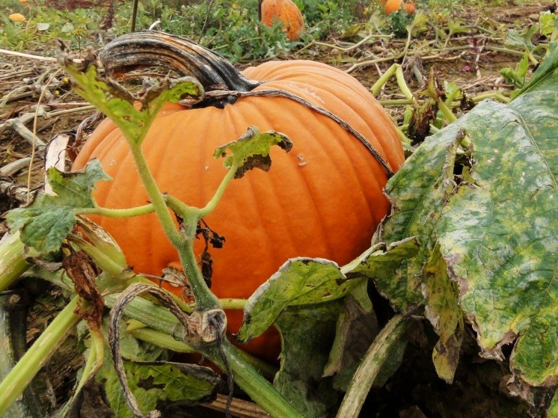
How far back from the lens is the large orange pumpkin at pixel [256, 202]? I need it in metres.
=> Roughly 0.756 metres.
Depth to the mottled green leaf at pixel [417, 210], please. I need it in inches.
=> Around 28.5 inches.
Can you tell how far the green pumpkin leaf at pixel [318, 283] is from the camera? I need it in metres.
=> I'd say 0.679 metres.
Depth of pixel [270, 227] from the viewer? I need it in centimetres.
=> I'd say 75.7 centimetres.
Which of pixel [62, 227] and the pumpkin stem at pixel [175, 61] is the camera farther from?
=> The pumpkin stem at pixel [175, 61] lies farther out.
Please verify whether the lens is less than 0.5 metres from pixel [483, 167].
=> No.
